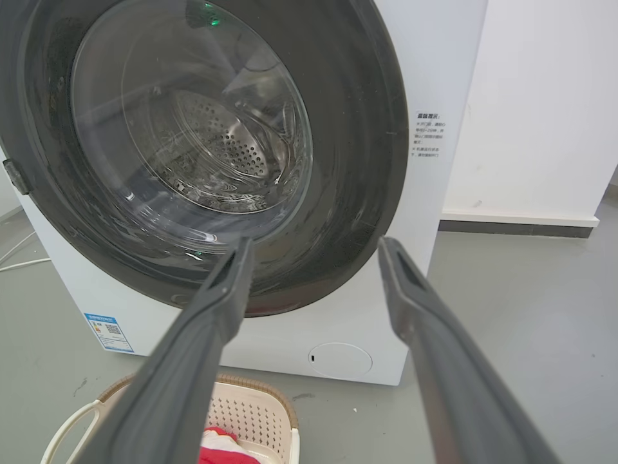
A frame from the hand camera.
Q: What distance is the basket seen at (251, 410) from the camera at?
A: 499 mm
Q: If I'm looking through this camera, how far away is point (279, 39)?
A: 289 mm
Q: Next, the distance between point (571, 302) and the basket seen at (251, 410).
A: 816 mm
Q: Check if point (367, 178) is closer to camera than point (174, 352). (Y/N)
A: N
